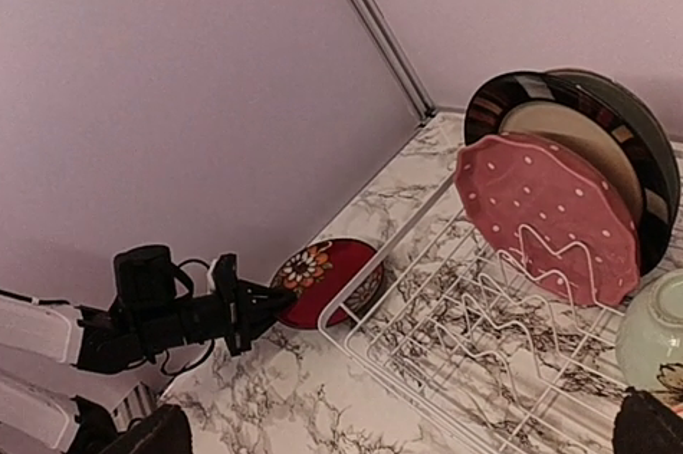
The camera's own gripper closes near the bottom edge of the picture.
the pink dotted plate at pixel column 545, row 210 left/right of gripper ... right
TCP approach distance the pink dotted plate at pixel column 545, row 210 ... 30.3 cm
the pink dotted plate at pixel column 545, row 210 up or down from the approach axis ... down
